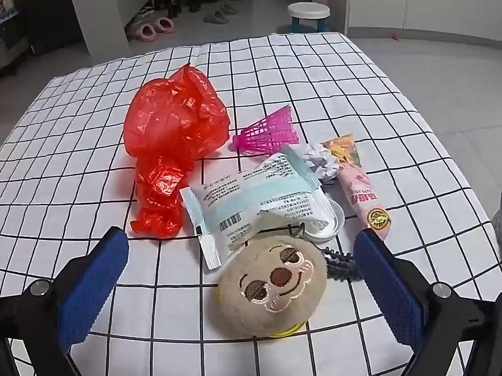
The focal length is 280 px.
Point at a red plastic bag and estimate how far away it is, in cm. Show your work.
Position in the image: (176, 120)
Endpoints: (138, 197), (204, 74)
Size in pixels = √((204 - 138)² + (197 - 74)²) = 140 px
Real size ≈ 12.0 cm
Distance from the camera = focal length × real size / size in pixels = 280 × 12.0 / 140 = 24.0 cm
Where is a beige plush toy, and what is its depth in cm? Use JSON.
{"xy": [273, 285], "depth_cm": 15.7}
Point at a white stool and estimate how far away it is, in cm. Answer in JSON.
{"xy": [306, 10], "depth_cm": 144.5}
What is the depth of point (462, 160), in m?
0.799
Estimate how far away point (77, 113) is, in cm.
41.4
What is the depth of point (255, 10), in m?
2.144
